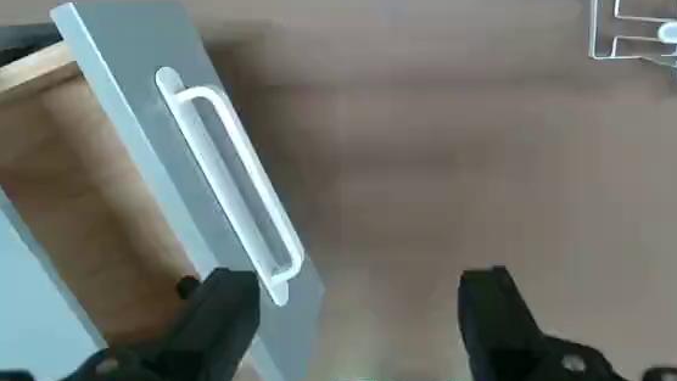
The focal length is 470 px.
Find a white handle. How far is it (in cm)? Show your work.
Pixel: (178, 96)
Opposite edges: (191, 88), (290, 278)
Apparent size = √((290 - 191)² + (278 - 88)²) = 214 px
Physical size ≈ 16.4 cm
Distance = focal length × physical size / apparent size = 470 × 16.4 / 214 = 36.0 cm
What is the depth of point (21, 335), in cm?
31.2
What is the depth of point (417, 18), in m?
0.57
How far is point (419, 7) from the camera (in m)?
0.57
